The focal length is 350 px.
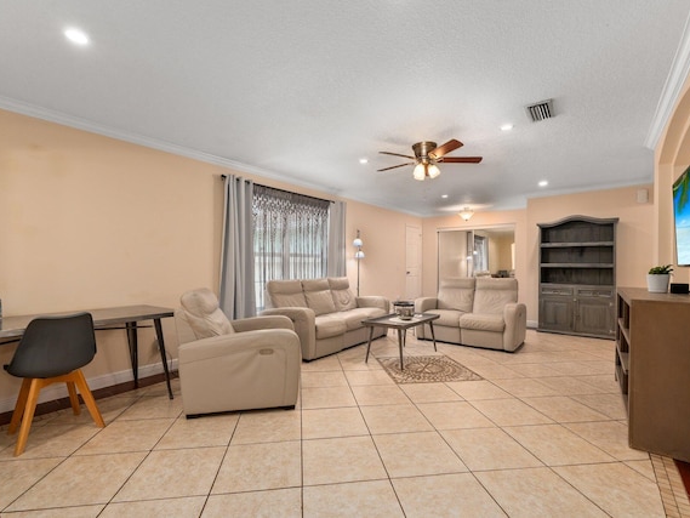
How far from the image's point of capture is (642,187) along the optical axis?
5.49 metres

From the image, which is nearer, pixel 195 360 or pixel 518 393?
pixel 195 360

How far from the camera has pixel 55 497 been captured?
5.82 ft

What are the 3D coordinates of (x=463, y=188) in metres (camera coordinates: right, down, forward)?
(1.97, -1.17, 5.92)

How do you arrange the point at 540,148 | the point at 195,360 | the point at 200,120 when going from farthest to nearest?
the point at 540,148 → the point at 200,120 → the point at 195,360

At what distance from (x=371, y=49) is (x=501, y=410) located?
2.79 m

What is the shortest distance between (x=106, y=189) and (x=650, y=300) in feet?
14.5

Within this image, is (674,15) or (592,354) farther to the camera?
(592,354)

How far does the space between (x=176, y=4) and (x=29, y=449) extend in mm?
2814

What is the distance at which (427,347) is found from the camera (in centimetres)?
497

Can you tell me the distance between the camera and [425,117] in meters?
3.09

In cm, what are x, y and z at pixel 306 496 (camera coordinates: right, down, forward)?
(-20, 121, 179)

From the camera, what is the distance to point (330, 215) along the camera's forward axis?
590 centimetres

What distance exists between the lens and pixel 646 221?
5.46 m

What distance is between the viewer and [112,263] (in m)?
3.38

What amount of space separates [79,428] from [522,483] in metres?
2.94

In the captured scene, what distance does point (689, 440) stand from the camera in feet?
6.95

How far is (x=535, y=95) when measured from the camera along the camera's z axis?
8.95 ft

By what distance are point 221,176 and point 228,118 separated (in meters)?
1.35

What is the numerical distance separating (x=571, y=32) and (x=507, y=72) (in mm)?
432

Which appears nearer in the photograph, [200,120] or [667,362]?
[667,362]

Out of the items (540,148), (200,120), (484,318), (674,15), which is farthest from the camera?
(484,318)

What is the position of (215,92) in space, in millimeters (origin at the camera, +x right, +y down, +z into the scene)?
(-987, -1264, 2674)
